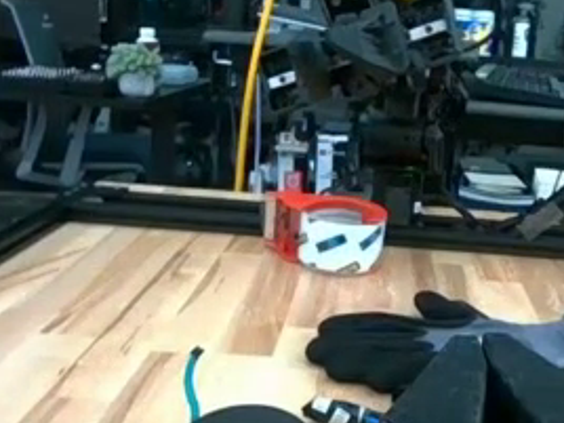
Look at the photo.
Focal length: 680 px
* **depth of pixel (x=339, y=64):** 0.60 meters.
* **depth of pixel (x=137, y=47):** 2.10 meters.
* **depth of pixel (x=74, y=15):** 3.43 meters.
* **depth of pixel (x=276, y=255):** 0.71 meters.
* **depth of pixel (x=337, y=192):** 0.76 meters.
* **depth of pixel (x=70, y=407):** 0.44 meters.
